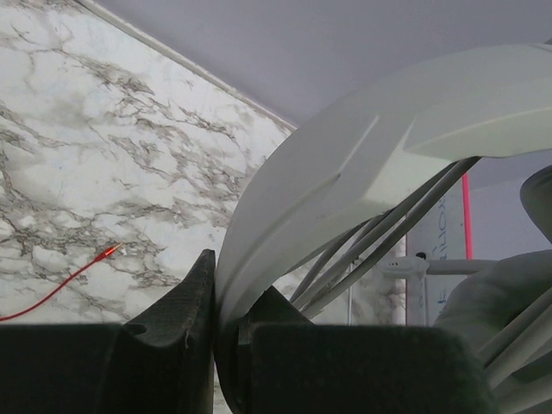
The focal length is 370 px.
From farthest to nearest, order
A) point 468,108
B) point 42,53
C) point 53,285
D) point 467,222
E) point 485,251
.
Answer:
point 485,251 > point 467,222 > point 42,53 > point 53,285 > point 468,108

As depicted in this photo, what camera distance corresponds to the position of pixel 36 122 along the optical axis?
16.65 inches

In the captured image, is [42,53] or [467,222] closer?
[42,53]

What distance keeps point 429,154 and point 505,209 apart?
862 mm

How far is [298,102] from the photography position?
66.5cm

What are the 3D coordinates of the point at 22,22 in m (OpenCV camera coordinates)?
(-0.314, -0.228, 0.439)

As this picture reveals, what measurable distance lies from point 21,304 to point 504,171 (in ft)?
2.834

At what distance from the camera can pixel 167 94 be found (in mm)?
548

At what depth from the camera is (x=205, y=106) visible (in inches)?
23.18

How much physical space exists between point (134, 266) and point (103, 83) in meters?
0.250

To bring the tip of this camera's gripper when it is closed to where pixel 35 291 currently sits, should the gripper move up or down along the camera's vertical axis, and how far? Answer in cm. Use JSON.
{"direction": "down", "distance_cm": 7.1}

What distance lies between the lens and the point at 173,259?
0.494m

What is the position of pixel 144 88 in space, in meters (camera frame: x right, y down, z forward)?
(-0.190, -0.171, 0.526)

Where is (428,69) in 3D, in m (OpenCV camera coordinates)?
(0.032, -0.029, 0.082)

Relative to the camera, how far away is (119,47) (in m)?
0.516

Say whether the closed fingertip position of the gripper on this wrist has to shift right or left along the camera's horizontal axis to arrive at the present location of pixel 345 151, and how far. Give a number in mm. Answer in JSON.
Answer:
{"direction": "right", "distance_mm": 33}

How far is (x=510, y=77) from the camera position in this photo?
7.5cm

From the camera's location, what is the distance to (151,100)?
529mm

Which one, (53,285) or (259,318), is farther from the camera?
(53,285)

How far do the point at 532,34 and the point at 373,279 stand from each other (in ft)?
1.519

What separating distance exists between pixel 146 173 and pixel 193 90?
168 mm

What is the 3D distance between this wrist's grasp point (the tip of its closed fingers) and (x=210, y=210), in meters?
0.410

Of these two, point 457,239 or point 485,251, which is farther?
point 485,251

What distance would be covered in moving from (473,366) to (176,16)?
0.593 metres

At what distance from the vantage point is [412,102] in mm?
78

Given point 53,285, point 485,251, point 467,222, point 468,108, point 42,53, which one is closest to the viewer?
point 468,108

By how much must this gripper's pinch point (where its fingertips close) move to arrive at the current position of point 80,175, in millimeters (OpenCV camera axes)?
(-222, -59, 293)
